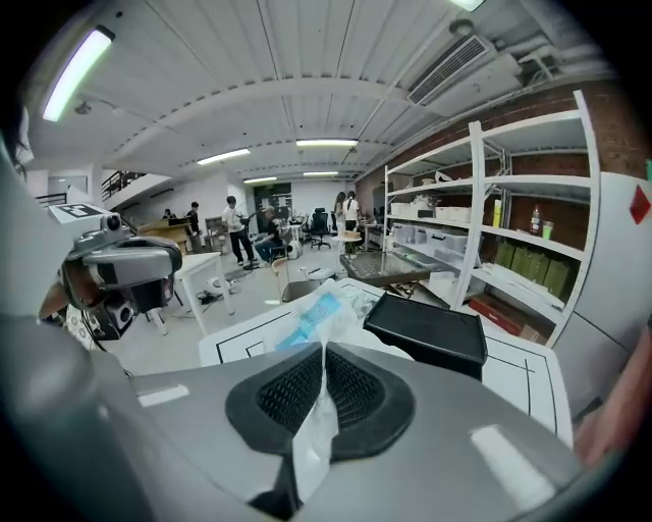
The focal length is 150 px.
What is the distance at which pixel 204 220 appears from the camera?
430.1cm

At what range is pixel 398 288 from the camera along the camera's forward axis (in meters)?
2.13

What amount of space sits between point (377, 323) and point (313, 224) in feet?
16.17

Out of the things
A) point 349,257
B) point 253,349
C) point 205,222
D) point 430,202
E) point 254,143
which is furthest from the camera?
point 205,222

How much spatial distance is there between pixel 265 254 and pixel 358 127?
345.9 centimetres

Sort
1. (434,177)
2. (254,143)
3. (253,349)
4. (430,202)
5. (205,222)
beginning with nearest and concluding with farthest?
(253,349), (430,202), (434,177), (254,143), (205,222)

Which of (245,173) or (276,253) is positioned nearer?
(276,253)

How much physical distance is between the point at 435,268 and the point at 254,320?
2132 mm

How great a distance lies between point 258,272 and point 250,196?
3.90 meters

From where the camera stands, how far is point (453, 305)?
1.39 metres

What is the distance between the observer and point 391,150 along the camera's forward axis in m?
3.38

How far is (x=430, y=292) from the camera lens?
80.39 inches

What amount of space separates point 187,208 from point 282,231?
13.042 feet

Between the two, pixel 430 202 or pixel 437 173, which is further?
pixel 430 202

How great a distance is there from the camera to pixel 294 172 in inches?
198.06

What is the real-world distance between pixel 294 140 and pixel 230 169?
2.73 m

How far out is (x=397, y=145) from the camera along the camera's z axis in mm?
2969

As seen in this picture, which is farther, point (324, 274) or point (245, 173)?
point (245, 173)

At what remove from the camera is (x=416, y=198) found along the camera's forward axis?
2007mm

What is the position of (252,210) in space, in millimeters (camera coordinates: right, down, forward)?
(-2787, -2140, 5393)

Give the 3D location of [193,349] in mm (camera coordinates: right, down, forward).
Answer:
(-1330, 836, 1157)

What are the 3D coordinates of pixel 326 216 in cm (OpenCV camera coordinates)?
(5.1, -161.4, 486.0)

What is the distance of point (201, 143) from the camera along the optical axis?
2219 millimetres
